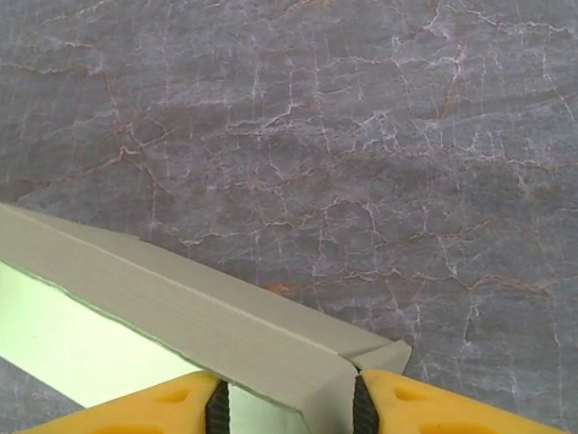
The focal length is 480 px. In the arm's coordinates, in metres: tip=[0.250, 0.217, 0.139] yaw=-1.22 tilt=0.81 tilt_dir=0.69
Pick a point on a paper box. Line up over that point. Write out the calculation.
Paper box: pixel (7, 294)
Spot straight below the gripper: (290, 390)
Offset right in the picture: about -0.095 m
Offset up in the picture: about 0.024 m
Picture right, in the arm's axes = (cos(yaw), sin(yaw)) = (cos(-1.22), sin(-1.22)) = (0.344, -0.939)
Picture up, in the arm's axes = (-sin(yaw), cos(yaw)) = (0.939, 0.344)
Move = offset right * picture right + offset up * picture up = -0.095 * (0.344, -0.939) + 0.024 * (0.939, 0.344) = (-0.010, 0.097) m
Goal = tip + move = (0.250, 0.217) + (-0.010, 0.097) = (0.240, 0.314) m
Length of the move = sqrt((-0.010)^2 + 0.097^2) = 0.098 m
Lined up already (within 0.02 m)? 0.098 >= 0.02, so no
